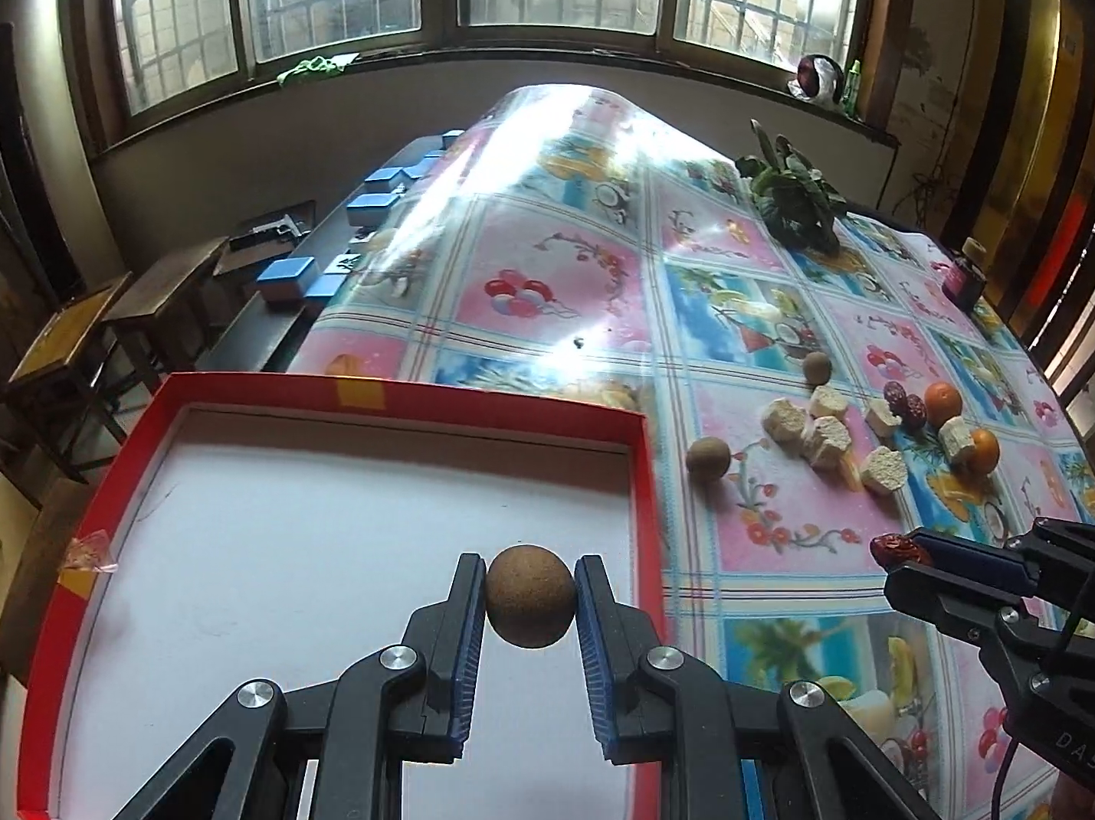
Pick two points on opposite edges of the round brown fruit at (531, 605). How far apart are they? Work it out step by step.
Physical size ≈ 2.6 cm
Edge pixels: (531, 545), (531, 648)
Size in the image = 648 - 545 = 103 px
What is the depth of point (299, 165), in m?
1.097
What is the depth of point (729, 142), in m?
1.019
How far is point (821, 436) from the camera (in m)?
0.227
